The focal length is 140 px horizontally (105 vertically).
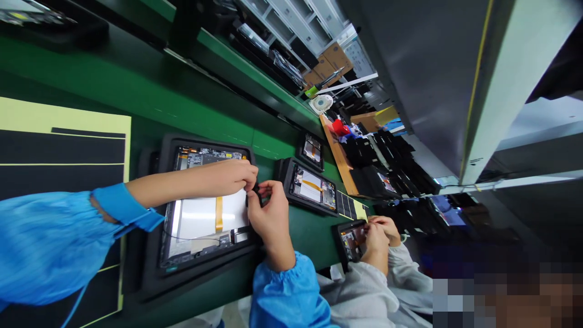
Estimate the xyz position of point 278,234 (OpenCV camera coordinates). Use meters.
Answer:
(-0.010, 0.148, 0.216)

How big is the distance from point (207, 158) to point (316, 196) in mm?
313

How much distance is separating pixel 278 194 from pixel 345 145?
0.758 meters

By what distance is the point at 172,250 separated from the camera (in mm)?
167

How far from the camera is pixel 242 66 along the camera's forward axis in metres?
0.624

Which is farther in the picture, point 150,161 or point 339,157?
point 339,157

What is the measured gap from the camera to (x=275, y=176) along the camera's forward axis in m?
0.376

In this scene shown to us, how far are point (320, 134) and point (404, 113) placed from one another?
63.5cm

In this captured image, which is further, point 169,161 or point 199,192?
point 169,161

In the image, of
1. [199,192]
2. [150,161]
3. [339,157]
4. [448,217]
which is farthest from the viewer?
[448,217]

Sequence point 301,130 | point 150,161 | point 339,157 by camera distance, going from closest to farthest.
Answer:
point 150,161 < point 301,130 < point 339,157

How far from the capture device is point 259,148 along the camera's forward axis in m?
0.416

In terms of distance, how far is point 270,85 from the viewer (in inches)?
28.77

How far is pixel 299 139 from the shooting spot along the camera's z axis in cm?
61.1

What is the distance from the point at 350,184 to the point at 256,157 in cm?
49.7

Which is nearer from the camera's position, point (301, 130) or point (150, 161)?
point (150, 161)

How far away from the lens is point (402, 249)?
604 millimetres

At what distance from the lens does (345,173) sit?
2.293ft

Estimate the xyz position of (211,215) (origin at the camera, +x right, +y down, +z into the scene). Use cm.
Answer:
(-10.9, 10.5, 20.8)

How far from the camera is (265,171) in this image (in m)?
0.383

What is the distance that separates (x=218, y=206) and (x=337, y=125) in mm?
1038

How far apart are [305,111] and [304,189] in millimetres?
773

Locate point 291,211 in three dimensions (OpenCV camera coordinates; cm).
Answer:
(1.7, 18.3, 38.6)
